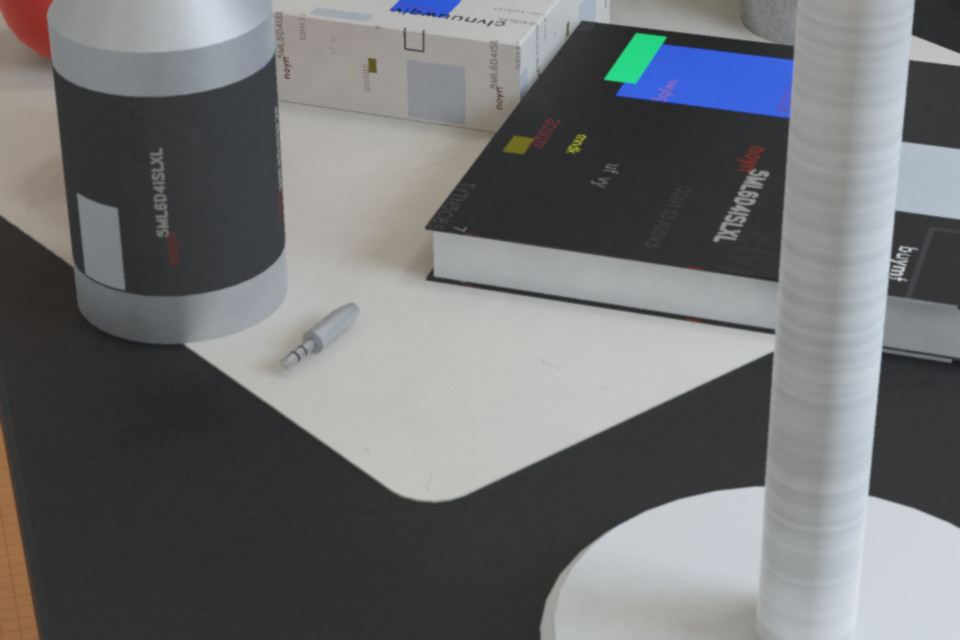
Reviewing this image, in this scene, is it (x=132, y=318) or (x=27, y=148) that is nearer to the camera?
(x=132, y=318)

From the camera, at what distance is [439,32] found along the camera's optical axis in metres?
0.739

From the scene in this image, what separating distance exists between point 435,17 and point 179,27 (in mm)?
172

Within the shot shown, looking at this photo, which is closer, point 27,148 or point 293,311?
point 293,311

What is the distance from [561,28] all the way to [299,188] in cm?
11.5

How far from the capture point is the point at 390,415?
60.0 centimetres

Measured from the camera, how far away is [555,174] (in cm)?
68.3

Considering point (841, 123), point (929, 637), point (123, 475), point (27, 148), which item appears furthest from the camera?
point (27, 148)

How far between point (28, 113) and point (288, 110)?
0.087 m

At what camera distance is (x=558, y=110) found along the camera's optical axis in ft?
2.370

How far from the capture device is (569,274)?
648 mm

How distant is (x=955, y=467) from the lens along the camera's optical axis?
57.8 cm

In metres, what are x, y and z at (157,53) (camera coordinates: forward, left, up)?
(0.589, 0.083, 0.069)

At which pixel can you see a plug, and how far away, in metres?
[322,334], 0.625 metres

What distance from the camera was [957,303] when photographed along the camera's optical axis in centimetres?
61.4

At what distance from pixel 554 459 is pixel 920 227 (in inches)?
5.57

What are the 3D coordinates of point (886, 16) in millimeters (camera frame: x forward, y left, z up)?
(417, -74, 55)

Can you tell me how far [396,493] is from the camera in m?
0.569
